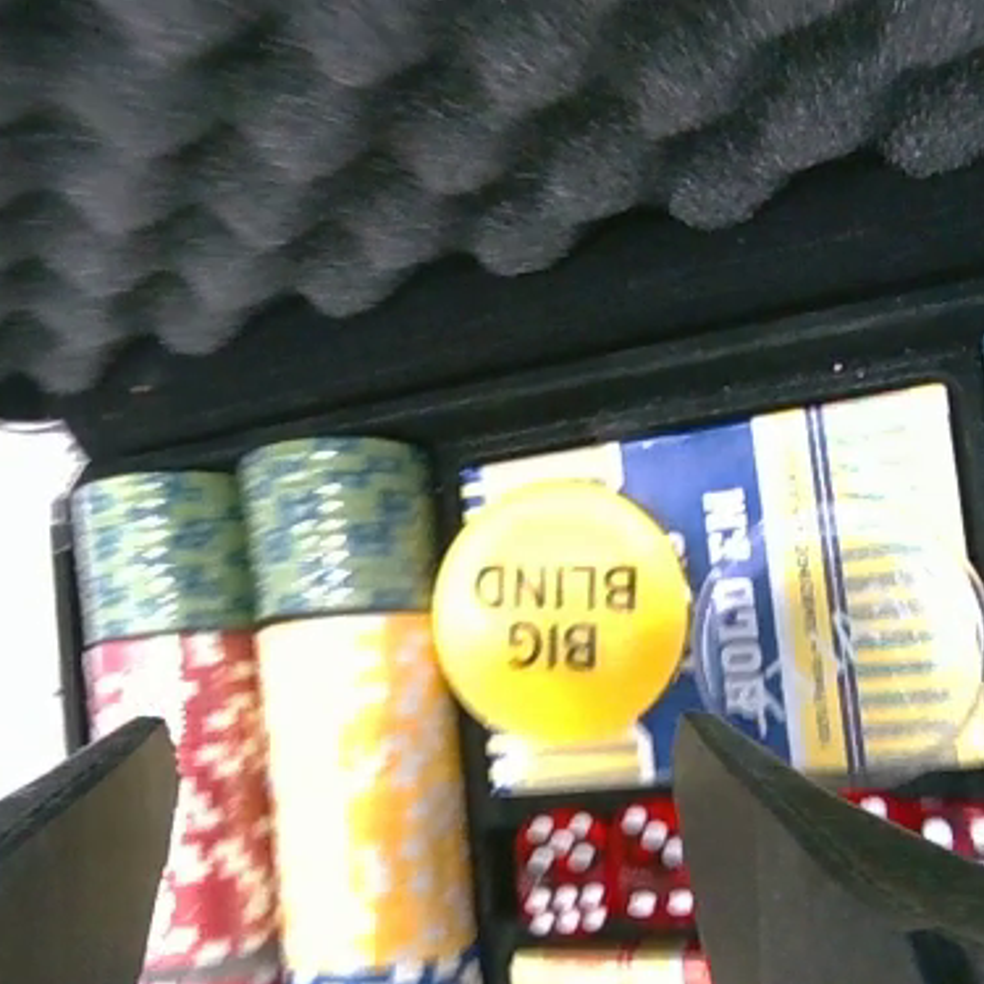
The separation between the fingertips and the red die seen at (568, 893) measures 6.4 centimeters.
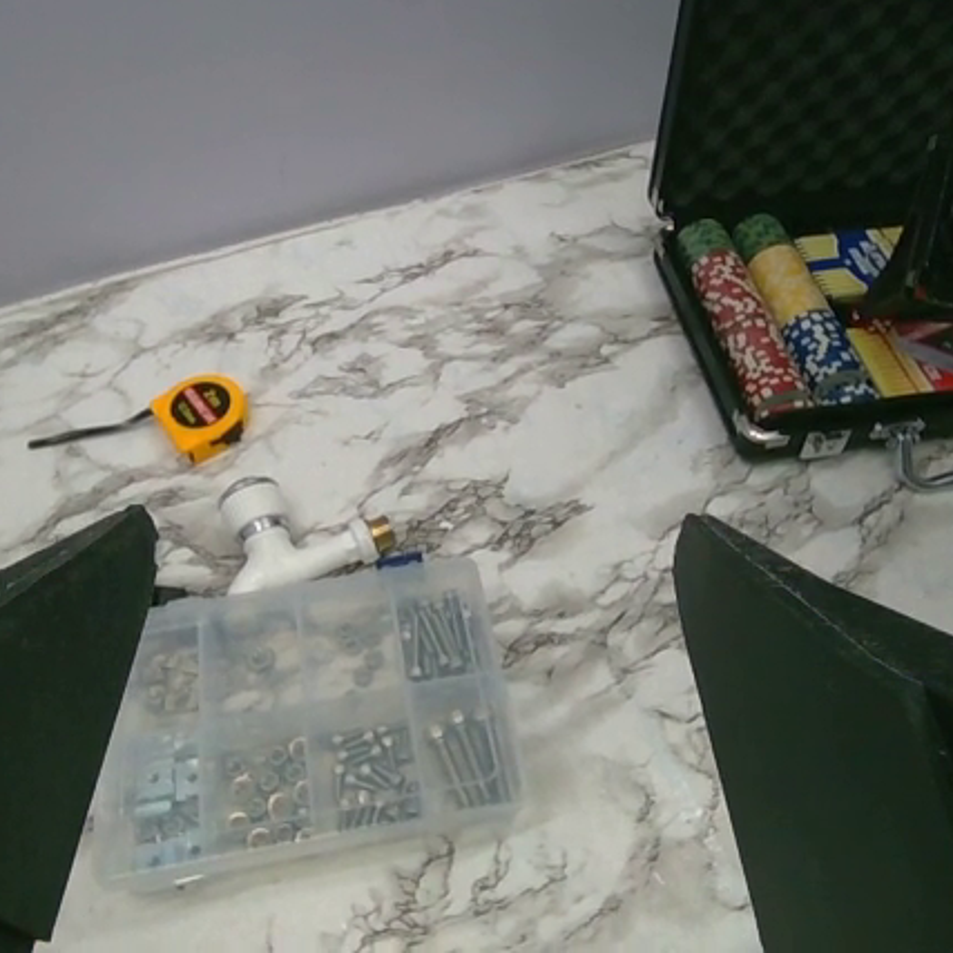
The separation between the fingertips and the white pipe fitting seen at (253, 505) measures 38.3 centimeters.
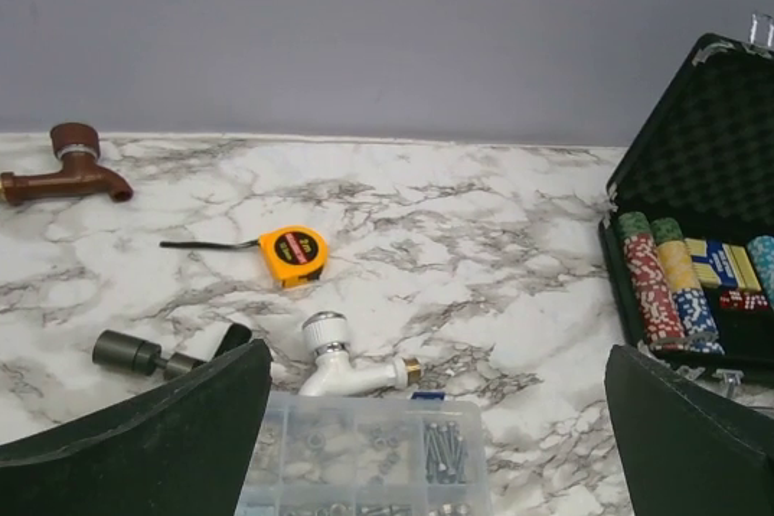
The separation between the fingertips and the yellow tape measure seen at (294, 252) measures 40.5 centimeters.
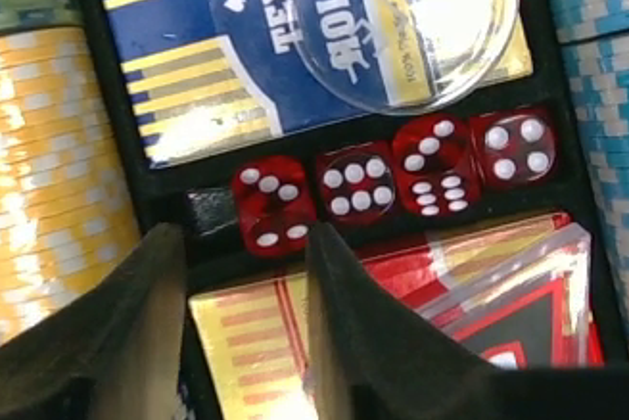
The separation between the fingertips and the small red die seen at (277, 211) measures 2.9 centimeters.
